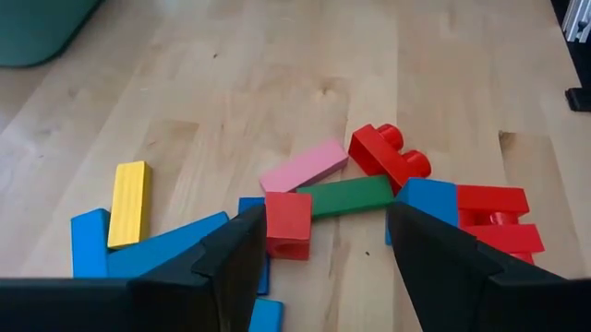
### To check whether a tray fits between them, you run a ruler from the pink bar near (x=312, y=165) toward the yellow bar near (x=130, y=210). Which way in the picture does it point, left or right?
Left.

### Reading the image from its right edge, does the pink bar near (x=312, y=165) come later than the yellow bar near (x=130, y=210)?
No.

